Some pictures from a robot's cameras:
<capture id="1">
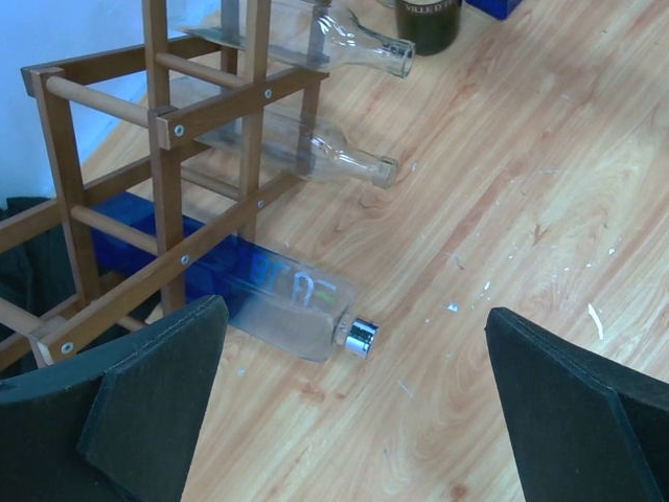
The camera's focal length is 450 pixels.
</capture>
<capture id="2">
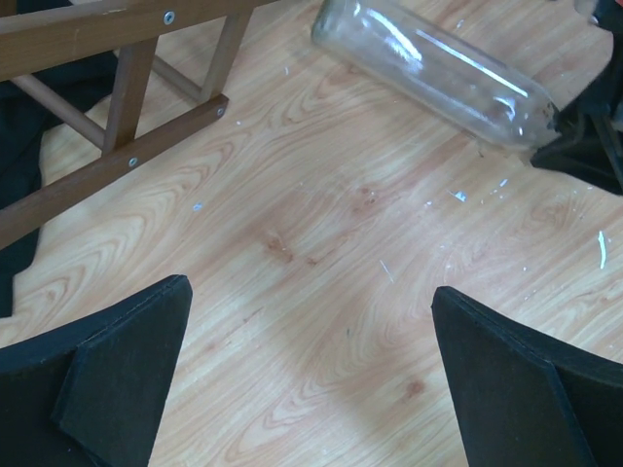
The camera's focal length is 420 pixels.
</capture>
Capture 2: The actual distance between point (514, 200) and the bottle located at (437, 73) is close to 0.133 m.
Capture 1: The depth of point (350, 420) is 0.448 m.
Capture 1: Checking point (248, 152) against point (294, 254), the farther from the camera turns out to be point (294, 254).
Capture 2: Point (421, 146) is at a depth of 0.377 m.
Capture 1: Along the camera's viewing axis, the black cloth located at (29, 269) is 0.491 m out.
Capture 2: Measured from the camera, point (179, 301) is 0.139 m away.
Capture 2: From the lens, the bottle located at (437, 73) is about 0.375 m away.
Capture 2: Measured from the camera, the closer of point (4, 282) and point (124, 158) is point (124, 158).
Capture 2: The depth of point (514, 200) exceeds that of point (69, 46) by 0.204 m.
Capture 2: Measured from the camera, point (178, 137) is 0.322 m away.
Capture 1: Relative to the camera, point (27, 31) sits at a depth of 0.487 m.
